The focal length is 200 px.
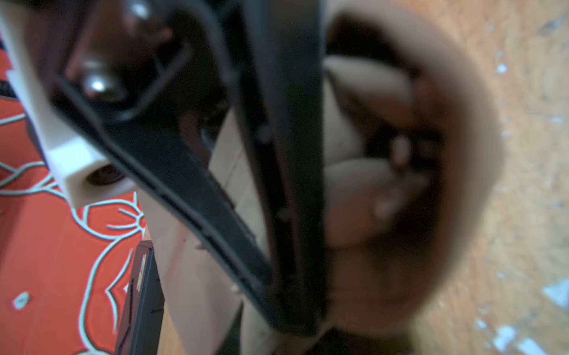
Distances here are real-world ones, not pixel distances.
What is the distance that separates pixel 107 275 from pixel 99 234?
0.071m

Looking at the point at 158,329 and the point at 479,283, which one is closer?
the point at 479,283

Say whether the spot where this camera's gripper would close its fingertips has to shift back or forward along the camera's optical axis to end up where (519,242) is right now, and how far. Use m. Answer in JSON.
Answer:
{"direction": "back", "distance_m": 0.039}

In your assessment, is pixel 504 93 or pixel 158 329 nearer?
pixel 504 93

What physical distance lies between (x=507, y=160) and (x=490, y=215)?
17mm

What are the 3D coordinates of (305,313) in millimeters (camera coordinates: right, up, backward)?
(5, -41, -61)

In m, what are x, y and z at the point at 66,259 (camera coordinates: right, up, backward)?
(-0.372, -0.138, -0.333)

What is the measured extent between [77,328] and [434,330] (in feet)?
1.654

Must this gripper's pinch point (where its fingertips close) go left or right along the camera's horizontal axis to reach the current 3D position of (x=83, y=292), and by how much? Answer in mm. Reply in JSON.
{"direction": "left", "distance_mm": 346}

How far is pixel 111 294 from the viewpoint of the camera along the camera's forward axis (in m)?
0.358

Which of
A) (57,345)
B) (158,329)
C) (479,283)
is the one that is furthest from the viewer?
(57,345)

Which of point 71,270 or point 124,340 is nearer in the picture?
point 124,340

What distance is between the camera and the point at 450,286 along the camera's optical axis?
6.4 centimetres

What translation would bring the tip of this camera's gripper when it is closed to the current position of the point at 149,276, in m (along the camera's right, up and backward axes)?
(-0.158, -0.061, -0.132)

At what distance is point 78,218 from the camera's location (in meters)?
0.355

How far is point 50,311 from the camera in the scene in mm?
310

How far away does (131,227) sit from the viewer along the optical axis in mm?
400

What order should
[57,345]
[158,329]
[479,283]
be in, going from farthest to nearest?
[57,345]
[158,329]
[479,283]

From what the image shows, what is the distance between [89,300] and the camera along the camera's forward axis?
0.340 m

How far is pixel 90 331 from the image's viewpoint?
1.087ft

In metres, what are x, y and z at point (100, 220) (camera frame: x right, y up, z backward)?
(-0.352, -0.086, -0.373)

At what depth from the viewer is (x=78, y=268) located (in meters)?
0.340

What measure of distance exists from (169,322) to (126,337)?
0.219 feet

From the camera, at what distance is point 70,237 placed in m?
0.342

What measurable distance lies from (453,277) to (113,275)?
19.82 inches

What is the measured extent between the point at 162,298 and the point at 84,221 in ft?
0.856

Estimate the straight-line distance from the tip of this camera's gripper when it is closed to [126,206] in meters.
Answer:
0.450
